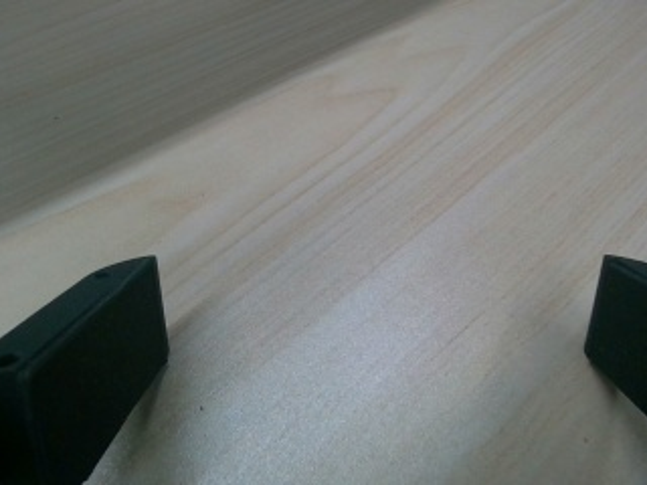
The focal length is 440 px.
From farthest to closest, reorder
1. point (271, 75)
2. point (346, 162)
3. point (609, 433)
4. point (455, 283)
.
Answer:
point (271, 75) > point (346, 162) > point (455, 283) > point (609, 433)

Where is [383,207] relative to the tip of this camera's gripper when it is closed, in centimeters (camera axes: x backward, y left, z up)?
(-2.4, -0.7, 1.9)

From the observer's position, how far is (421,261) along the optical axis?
12.3 cm

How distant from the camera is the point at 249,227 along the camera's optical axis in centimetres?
13.3

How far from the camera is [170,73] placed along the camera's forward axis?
181mm

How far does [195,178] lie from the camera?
146mm

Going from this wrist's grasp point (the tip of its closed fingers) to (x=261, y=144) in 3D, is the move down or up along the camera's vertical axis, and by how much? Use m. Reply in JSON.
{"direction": "up", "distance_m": 0.042}

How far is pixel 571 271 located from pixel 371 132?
0.080m

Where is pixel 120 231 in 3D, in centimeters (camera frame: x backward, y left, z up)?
(-13.3, 6.1, 0.3)

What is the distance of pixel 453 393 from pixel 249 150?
103 mm

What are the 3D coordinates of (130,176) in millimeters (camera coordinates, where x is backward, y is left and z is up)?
(-148, 65, 22)

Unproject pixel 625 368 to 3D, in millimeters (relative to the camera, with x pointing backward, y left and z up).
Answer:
(-83, -58, -24)

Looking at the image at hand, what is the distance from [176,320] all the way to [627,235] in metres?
0.131

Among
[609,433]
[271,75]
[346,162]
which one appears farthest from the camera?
[271,75]

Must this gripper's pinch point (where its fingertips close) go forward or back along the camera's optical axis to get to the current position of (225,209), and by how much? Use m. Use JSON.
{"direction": "forward", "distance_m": 0.024}

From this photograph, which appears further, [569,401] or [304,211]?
[304,211]

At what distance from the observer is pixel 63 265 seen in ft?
0.413

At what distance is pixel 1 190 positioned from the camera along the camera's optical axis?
145 mm

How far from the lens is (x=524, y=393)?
0.326 feet

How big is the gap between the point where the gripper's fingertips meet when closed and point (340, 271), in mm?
11

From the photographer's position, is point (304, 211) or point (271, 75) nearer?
point (304, 211)

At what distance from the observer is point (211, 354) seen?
0.355ft

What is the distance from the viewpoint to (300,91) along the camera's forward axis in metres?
0.176

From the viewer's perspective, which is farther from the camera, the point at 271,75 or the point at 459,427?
the point at 271,75

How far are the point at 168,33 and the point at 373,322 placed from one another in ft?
0.534

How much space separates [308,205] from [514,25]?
0.487ft

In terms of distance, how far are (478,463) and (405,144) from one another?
103mm
